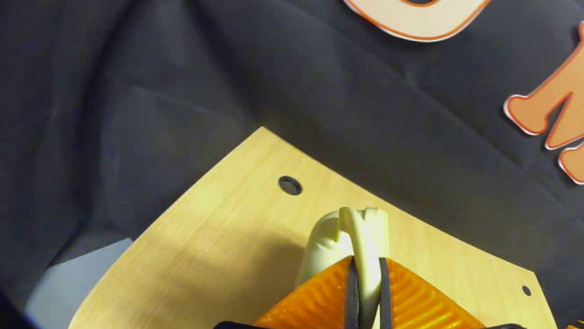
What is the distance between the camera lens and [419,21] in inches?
16.94

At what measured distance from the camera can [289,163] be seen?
0.717 m

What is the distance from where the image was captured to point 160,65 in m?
0.646

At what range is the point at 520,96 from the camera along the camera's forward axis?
1.385 ft

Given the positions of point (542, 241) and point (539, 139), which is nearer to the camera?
point (539, 139)

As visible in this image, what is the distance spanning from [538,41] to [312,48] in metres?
0.493

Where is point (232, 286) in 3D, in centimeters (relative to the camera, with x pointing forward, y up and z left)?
(39.6, -21.4, 10.5)

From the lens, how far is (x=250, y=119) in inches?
30.41

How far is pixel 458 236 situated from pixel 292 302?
2.748ft

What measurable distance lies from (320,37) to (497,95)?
41.0cm

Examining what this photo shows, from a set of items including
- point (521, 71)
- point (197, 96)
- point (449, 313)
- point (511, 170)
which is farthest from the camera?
point (197, 96)

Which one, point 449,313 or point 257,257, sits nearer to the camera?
point 449,313

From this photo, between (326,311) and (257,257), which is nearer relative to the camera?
(326,311)

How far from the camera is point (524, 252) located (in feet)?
2.186

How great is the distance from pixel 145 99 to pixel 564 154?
1102mm

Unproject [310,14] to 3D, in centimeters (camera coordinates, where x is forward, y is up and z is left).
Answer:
(51.8, 35.9, -1.9)

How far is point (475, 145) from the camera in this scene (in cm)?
53.9

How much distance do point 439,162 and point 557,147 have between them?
1.019 feet

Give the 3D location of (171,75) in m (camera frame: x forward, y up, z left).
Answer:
(0.669, 0.250, 0.338)

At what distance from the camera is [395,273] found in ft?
0.391

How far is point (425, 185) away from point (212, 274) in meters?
0.558

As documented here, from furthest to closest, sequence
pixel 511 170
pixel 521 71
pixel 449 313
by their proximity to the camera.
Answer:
pixel 511 170
pixel 521 71
pixel 449 313

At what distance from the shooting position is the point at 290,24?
548 millimetres
